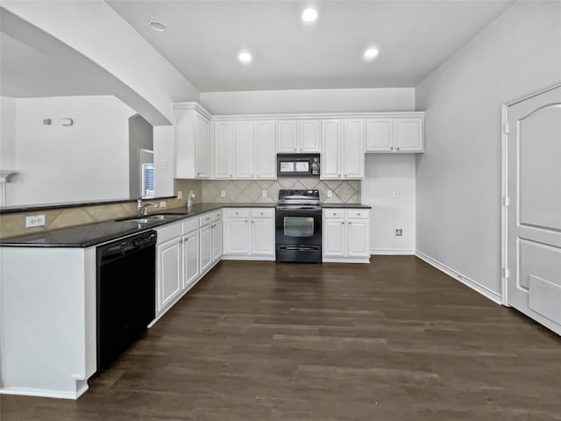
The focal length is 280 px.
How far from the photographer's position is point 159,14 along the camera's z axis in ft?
9.27

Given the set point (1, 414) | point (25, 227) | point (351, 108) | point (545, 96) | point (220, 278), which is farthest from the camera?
point (351, 108)

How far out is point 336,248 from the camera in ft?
14.9

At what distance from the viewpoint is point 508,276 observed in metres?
2.79

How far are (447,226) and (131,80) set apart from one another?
445 centimetres

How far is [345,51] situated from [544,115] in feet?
7.31

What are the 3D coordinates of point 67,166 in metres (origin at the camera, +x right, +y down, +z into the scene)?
(-3.98, -0.82, 5.19)

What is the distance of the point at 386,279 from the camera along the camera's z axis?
3719mm

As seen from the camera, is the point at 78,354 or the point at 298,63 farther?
the point at 298,63

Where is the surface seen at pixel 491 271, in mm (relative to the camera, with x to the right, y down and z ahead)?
(2312, 668, 3055)

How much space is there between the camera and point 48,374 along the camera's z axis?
5.36 feet

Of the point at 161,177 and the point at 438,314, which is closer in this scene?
the point at 438,314

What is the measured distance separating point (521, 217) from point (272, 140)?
3499 mm

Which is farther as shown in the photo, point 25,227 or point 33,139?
point 33,139

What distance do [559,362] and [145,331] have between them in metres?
3.09

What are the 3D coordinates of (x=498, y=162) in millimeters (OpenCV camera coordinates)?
(2276, -499, 2910)

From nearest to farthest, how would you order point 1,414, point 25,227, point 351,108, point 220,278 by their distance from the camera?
point 1,414
point 25,227
point 220,278
point 351,108

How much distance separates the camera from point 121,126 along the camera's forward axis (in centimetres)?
507

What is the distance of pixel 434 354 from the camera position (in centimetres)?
201

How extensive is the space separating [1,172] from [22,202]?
24.1 inches

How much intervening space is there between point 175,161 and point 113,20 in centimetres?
185

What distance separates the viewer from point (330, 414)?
147cm

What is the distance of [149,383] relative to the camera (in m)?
1.72
